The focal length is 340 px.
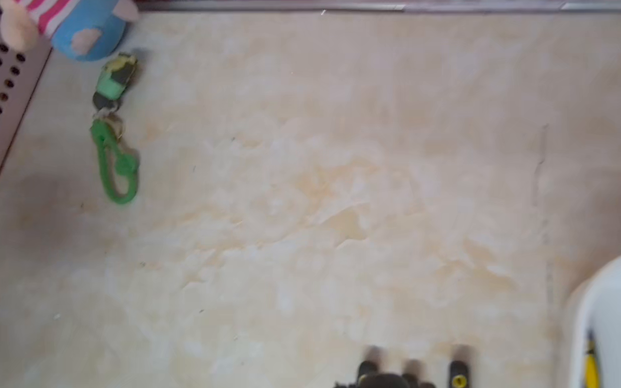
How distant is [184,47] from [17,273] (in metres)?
0.280

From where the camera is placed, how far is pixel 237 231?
0.333 metres

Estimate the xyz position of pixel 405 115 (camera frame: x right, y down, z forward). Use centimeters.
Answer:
(8.9, -6.6, 30.2)

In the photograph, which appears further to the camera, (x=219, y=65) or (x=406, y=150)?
(x=219, y=65)

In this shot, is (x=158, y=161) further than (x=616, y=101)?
Yes

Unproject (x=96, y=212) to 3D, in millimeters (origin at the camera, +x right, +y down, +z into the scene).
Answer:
(-212, 20, 398)

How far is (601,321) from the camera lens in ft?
0.653

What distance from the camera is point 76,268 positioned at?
388 mm

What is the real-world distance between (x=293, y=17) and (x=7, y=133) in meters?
0.342

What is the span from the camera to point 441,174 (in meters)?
0.275

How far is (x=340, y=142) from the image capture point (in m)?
0.319

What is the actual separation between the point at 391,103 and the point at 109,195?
29.6cm

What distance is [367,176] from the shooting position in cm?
30.0

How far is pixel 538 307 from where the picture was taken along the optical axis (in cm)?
21.9

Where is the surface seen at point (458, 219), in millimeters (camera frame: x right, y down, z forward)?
(124, 19, 260)

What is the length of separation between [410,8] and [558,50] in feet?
0.494

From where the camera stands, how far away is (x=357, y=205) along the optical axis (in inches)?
11.66

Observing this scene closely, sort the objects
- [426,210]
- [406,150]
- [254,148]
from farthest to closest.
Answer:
[254,148] → [406,150] → [426,210]

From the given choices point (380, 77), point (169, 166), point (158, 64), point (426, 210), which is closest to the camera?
point (426, 210)

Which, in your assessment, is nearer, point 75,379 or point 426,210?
point 426,210

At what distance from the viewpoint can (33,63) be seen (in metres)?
0.464

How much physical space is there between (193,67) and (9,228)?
256mm
